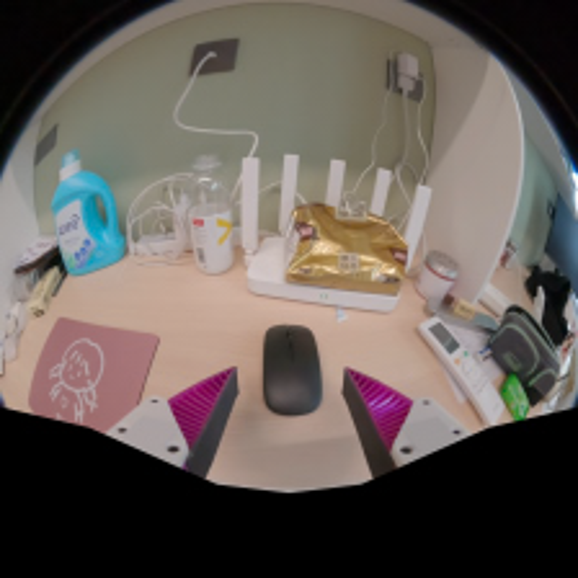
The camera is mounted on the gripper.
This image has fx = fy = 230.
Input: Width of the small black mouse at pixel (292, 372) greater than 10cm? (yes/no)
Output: No
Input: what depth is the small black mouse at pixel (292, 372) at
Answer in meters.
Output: 0.204m
